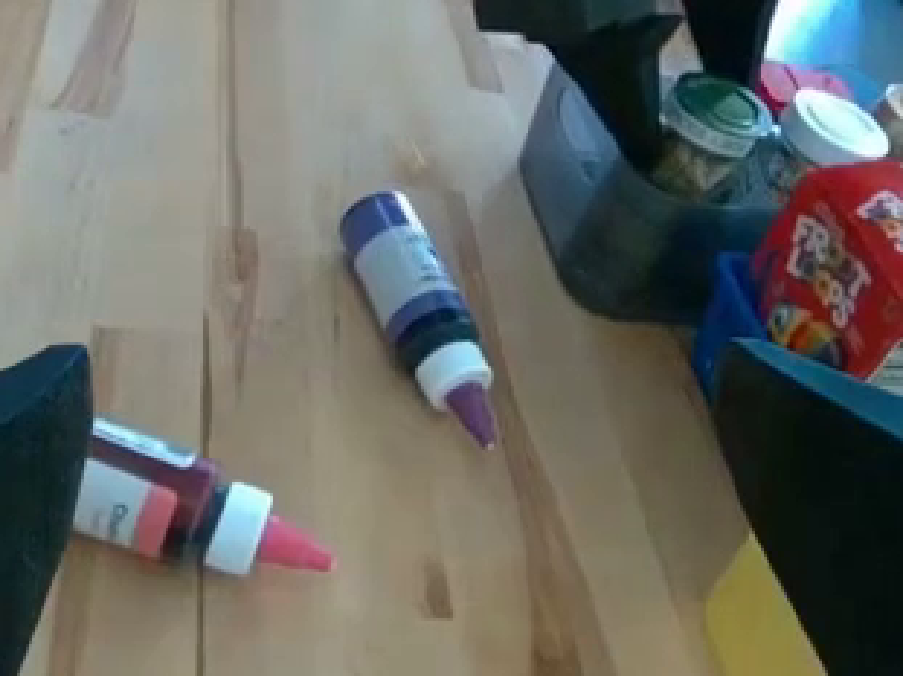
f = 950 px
width (the green-capped spice jar) - 5 centimetres.
the purple-capped bottle width across - 3 centimetres.
viewer distance to the purple cap at (468, 401) - 36 centimetres.
